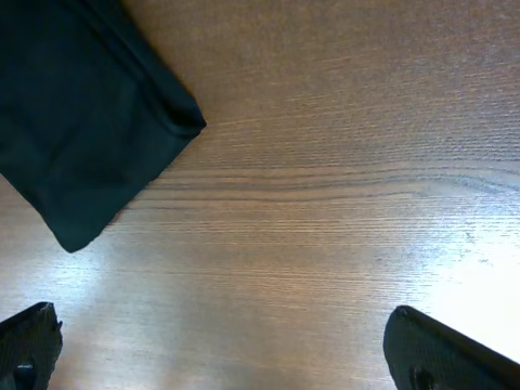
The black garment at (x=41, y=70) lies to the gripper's left.
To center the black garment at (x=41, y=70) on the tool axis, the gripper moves 6.5 inches left and 1.6 inches up.
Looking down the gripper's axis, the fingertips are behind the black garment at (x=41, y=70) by 10.3 inches.
